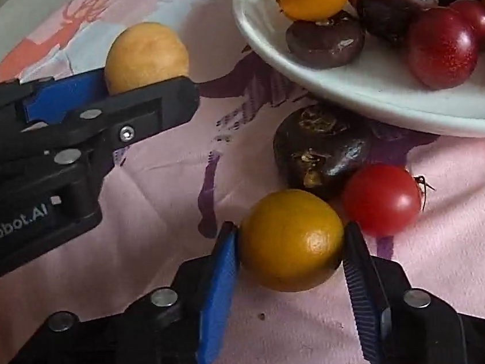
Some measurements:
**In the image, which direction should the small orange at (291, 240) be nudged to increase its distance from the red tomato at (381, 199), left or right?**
left

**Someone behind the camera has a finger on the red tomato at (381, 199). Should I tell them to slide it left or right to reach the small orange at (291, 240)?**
left

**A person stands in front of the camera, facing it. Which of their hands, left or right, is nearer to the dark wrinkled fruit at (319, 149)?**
left

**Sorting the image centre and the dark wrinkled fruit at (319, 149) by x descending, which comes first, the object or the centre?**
the object

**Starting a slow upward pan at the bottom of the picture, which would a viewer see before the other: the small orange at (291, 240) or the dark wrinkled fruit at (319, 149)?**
the small orange

